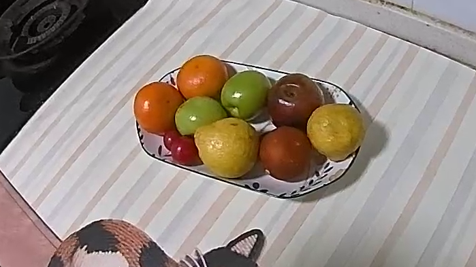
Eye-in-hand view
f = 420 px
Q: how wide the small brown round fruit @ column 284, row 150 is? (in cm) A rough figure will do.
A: 5 cm
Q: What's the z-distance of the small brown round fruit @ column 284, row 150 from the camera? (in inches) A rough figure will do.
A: 16 in
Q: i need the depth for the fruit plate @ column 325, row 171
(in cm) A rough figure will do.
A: 44 cm
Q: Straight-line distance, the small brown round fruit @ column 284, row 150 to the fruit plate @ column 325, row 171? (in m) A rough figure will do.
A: 0.06 m
